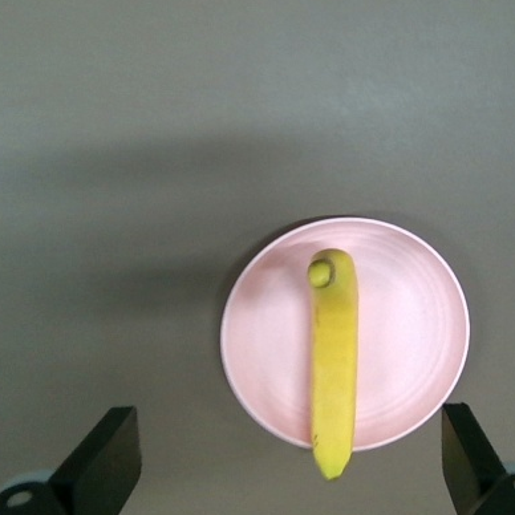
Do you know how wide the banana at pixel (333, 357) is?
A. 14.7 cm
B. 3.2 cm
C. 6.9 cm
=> B
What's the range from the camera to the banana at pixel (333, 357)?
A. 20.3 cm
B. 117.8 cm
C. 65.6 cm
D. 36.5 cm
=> D
